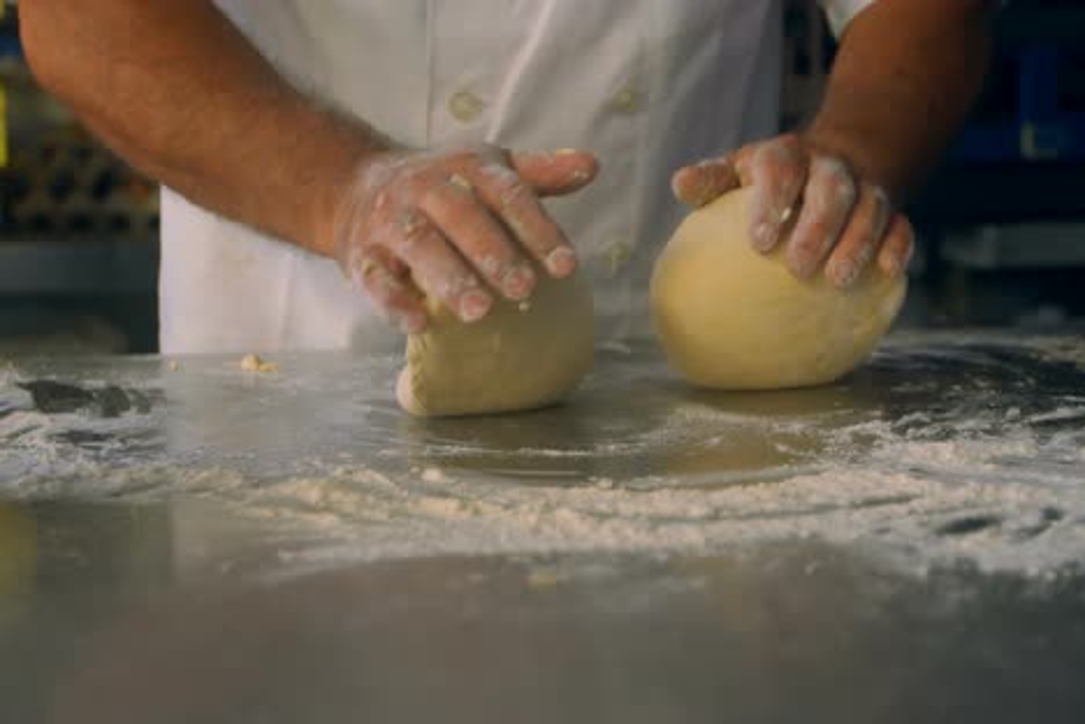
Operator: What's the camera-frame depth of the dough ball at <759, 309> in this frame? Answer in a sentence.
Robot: The z-distance from the camera to the dough ball at <759, 309> is 1.39 m.
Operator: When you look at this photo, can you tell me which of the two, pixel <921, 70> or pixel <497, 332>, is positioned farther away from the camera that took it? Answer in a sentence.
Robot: From the camera's viewpoint, the farther of pixel <921, 70> and pixel <497, 332> is pixel <921, 70>.
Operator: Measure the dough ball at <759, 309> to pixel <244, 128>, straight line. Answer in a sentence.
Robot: The 3D distance between the dough ball at <759, 309> and pixel <244, 128> comes to 0.35 m.
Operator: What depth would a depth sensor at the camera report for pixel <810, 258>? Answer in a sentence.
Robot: In this image, the depth of pixel <810, 258> is roughly 1.37 m.
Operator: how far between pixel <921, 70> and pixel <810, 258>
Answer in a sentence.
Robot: The segment joining pixel <921, 70> and pixel <810, 258> has a length of 0.32 m.
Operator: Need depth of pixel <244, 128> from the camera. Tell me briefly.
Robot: The depth of pixel <244, 128> is 1.39 m.
